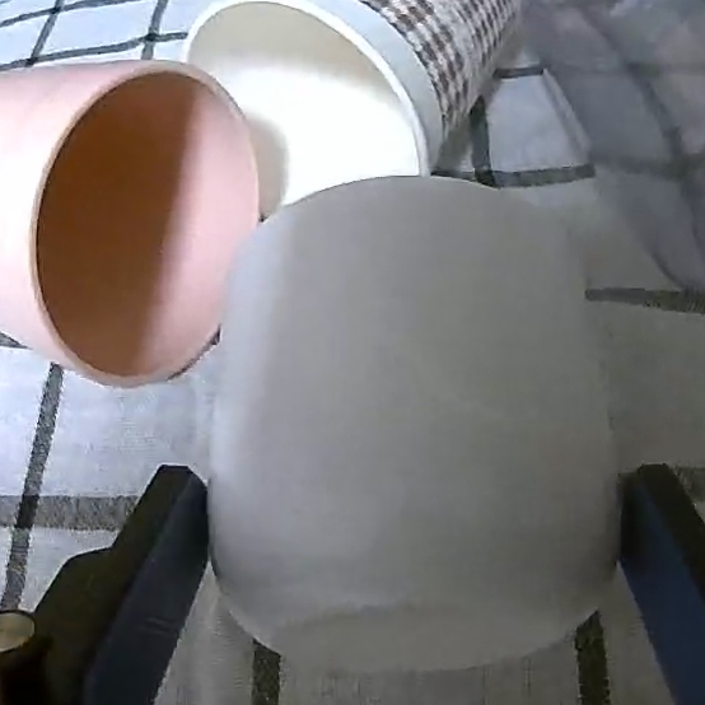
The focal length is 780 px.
With the origin at the white cup at [410, 439] and x increasing to the left in the image, is the pink cup at [78, 204]'s x coordinate negative or positive? positive
Say someone nudges the pink cup at [78, 204] straight away from the middle of the picture. Would it slide left or right? left
Using a heat-style depth colormap where near is light and far is dark, would the pink cup at [78, 204] or the white cup at [410, 439] be the darker patch? Answer the white cup at [410, 439] or the pink cup at [78, 204]. the pink cup
